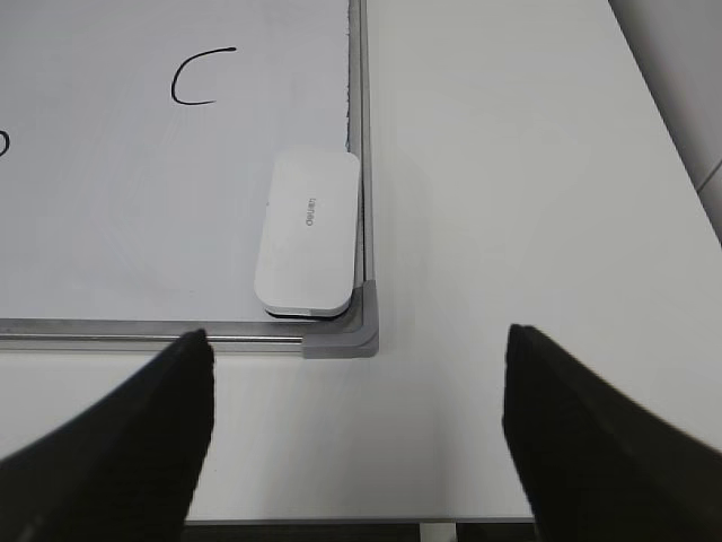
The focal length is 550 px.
Operator: What distance is the white table @ (x=531, y=203) from the camera at?
Robot: About 42.1 centimetres
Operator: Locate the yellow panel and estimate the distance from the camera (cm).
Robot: Not in view
